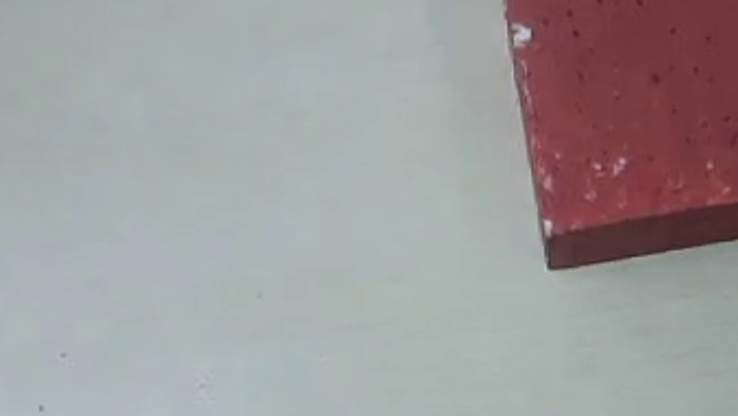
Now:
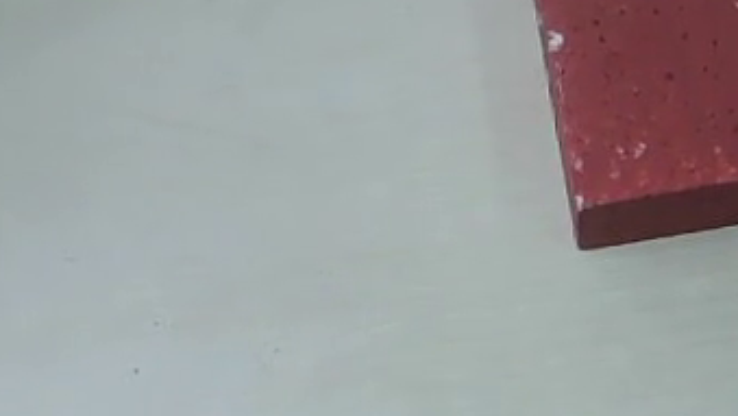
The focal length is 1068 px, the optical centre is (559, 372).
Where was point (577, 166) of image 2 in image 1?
[547, 185]
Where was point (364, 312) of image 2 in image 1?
[307, 336]
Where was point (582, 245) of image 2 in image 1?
[554, 266]
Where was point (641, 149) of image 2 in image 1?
[620, 165]
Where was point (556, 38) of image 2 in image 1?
[522, 32]
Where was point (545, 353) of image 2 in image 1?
[512, 384]
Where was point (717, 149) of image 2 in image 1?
[709, 164]
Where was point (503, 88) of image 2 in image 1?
[465, 78]
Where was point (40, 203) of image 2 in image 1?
out of view
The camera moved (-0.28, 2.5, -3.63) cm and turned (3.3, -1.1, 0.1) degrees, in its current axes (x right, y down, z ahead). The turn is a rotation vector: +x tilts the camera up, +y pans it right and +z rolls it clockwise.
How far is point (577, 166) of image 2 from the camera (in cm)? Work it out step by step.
Same point in image 1: (547, 185)
Lens distortion: small
Without the rotation = (547, 185) rotated by (-3.3, 1.1, -0.1) degrees = (567, 248)
Parallax in y = 248 - 166 = 82 px
Pixels from centre = 248 - 372 = -124 px
Depth = (focal length * move down - pixels from centre * move ahead) / parallax = (1068 * 2.5 - (-124) * (-3.63)) / 82 = (2670 - 450.12) / 82 = 2219.88 / 82 = 27.1 cm
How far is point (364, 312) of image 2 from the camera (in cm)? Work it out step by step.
Same point in image 1: (307, 336)
Lens distortion: small
Without the rotation = (307, 336) rotated by (-3.3, 1.1, -0.1) degrees = (329, 398)
Parallax in y = 398 - 312 = 86 px
Pixels from centre = 398 - 372 = 26 px
Depth = (focal length * move down - pixels from centre * move ahead) / parallax = (1068 * 2.5 - 26 * (-3.63)) / 86 = (2670 - (-94.38)) / 86 = 2764.38 / 86 = 32.1 cm
